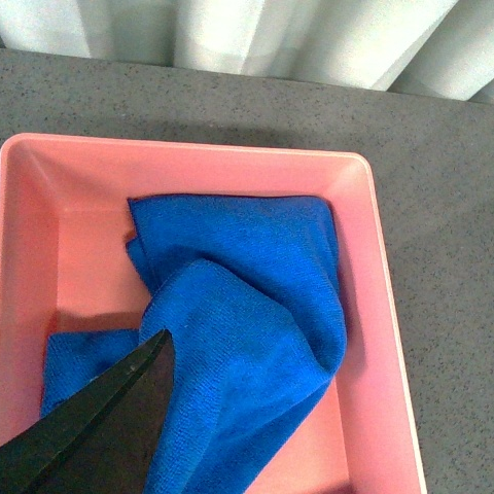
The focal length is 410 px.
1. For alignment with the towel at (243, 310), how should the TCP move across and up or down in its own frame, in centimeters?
left by 5.1 and down by 10.9
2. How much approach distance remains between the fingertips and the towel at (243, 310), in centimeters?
15.2
